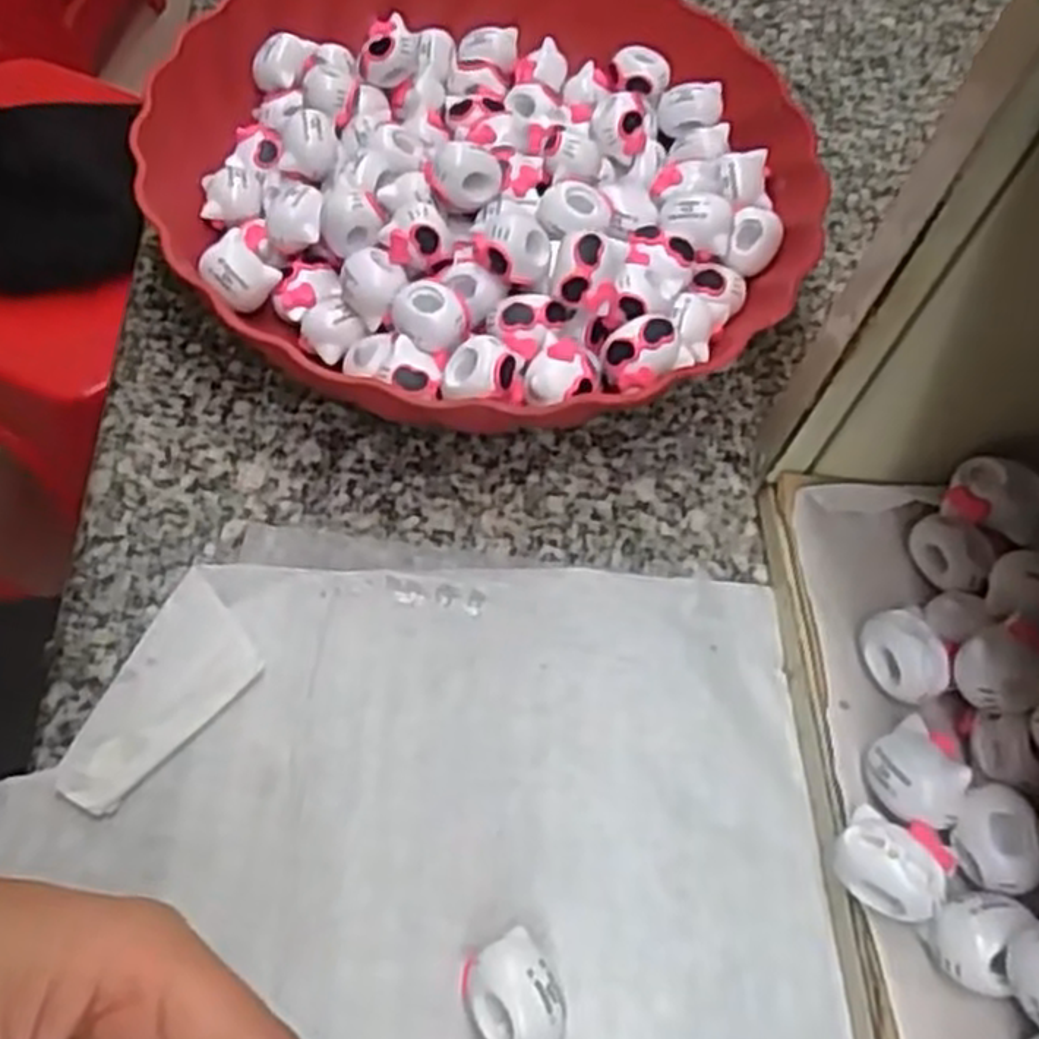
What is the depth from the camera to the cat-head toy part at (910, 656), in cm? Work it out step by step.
Edges: (911, 607), (911, 706)
Physical size across the line of sight ≈ 2.7 cm
Size in the image = 706 - 607 = 99 px
Focal length ≈ 1050 px
Depth = focal length × physical size / size in the image = 1050 × 2.7 / 99 = 28.6 cm
